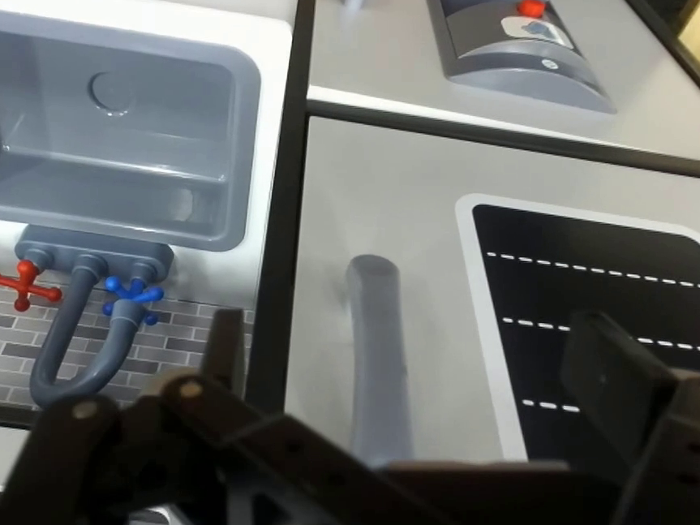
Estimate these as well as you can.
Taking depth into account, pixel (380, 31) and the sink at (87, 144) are 28.5 cm apart.
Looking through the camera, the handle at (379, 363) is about 18.8 cm away.
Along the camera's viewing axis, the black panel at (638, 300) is 26.9 cm out.
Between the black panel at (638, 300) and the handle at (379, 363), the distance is 14.2 cm.
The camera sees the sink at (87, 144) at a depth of 51.8 cm.
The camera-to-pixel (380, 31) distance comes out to 40.7 cm.
